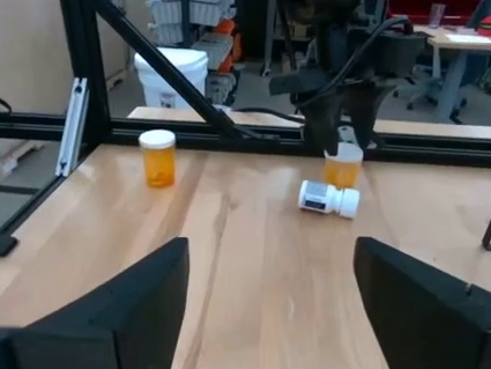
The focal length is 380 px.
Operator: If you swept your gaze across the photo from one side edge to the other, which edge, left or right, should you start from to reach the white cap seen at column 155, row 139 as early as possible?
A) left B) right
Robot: A)
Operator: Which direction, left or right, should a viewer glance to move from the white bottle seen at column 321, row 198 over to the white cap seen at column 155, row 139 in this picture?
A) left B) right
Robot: A)
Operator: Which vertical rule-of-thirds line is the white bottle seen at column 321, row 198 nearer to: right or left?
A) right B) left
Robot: A)
